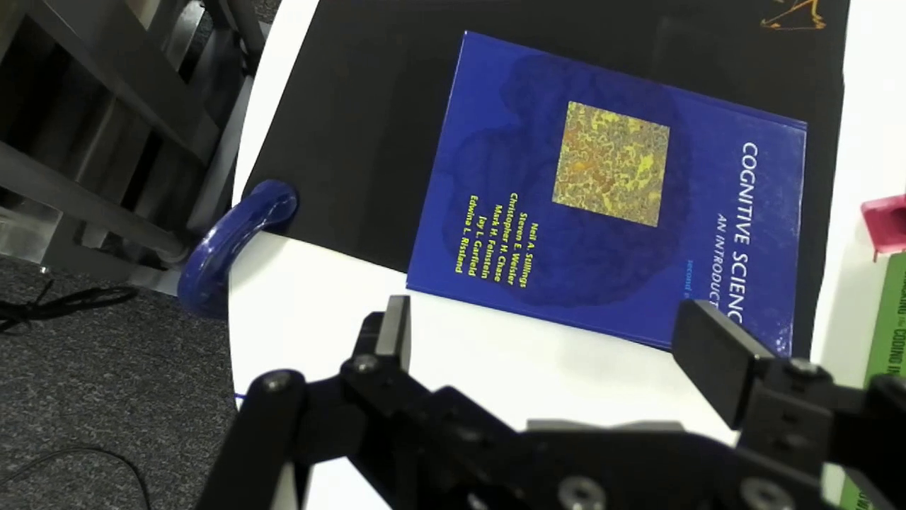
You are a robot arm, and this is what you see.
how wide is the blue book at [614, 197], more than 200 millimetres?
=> yes
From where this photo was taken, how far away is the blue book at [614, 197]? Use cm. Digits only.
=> 32.4
